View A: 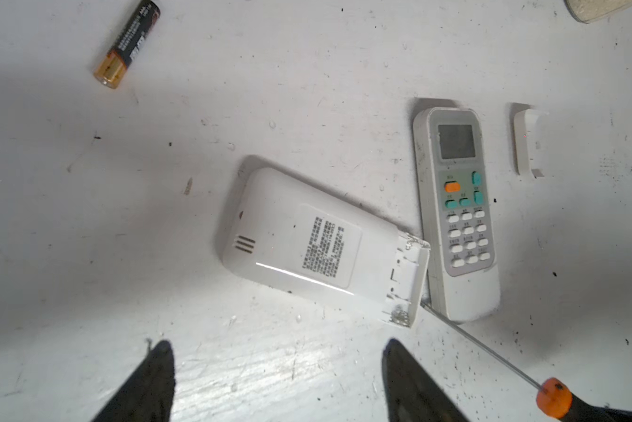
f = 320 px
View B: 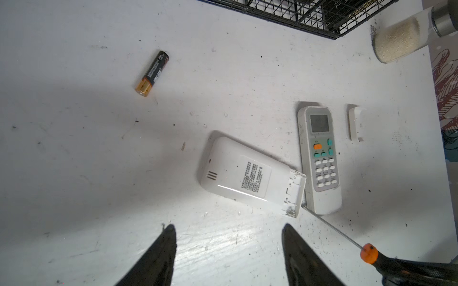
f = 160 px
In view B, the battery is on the left.
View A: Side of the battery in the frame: left.
